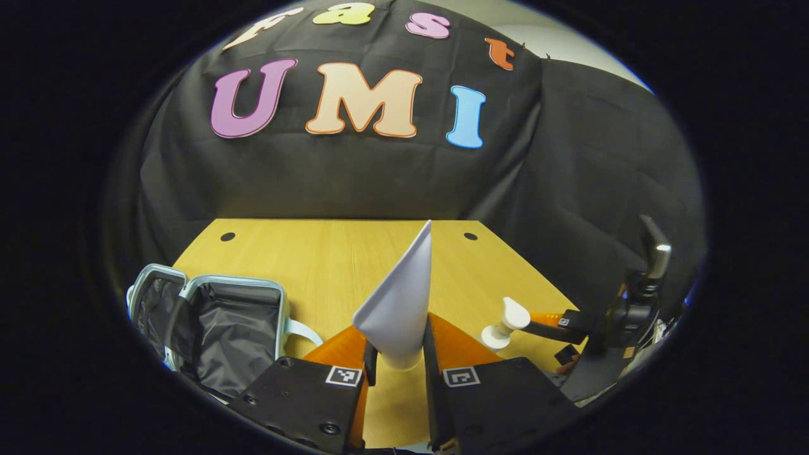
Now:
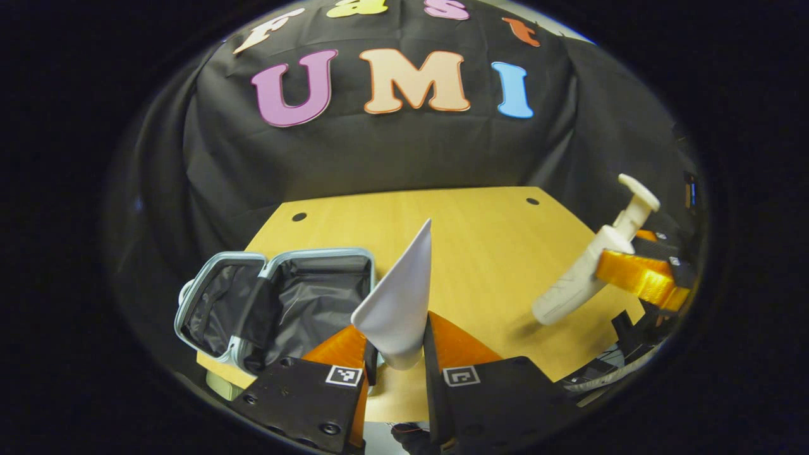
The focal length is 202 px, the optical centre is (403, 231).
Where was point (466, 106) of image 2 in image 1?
[412, 132]
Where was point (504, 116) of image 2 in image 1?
[451, 145]
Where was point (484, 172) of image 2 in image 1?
[422, 203]
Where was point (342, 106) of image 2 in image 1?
[285, 122]
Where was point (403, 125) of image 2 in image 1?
[343, 148]
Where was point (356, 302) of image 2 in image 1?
[267, 337]
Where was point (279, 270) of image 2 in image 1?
[198, 291]
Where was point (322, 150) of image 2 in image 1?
[258, 167]
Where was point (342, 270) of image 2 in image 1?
[256, 301]
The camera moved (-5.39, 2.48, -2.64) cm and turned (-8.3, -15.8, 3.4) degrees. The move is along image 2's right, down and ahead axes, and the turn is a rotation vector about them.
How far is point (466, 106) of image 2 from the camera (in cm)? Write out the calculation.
Same point in image 1: (412, 132)
Lens distortion: too large to triangulate
Depth ≈ 53.2 cm
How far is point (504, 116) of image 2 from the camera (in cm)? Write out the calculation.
Same point in image 1: (451, 145)
Lens distortion: too large to triangulate
Depth ≈ 55.5 cm
